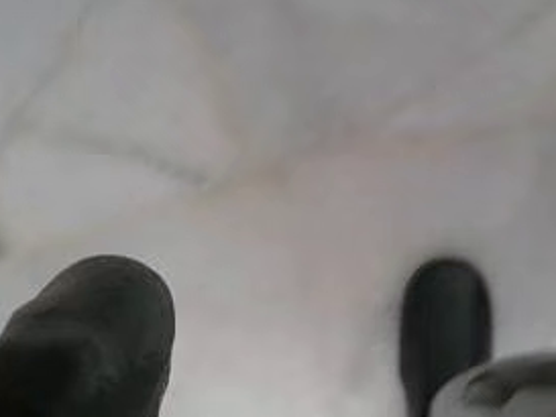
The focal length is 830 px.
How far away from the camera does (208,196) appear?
1.884 feet

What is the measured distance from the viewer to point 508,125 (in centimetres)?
55.0

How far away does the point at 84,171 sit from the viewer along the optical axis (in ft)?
1.934

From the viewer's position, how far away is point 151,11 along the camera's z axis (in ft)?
1.857

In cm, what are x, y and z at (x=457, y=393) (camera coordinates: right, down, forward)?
(7.4, 7.6, 33.3)

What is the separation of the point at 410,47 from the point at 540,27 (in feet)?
0.289

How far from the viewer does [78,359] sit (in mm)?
79

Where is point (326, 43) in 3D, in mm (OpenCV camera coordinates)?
(33, -108, 554)

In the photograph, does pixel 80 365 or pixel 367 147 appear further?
pixel 367 147

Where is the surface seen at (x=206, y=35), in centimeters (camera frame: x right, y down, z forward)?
(-4.6, -11.4, 56.3)

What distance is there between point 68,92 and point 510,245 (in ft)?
1.037

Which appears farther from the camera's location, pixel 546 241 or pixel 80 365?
pixel 546 241

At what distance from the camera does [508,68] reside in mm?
546

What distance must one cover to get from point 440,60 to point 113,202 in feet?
0.797

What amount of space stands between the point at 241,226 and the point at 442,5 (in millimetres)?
200

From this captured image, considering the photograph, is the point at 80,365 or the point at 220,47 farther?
the point at 220,47

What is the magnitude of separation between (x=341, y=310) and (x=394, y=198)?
0.283 ft

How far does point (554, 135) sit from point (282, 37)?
19.4 cm

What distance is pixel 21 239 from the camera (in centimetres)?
60.7

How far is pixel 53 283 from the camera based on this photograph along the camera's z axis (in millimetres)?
95

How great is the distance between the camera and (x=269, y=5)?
0.555 m
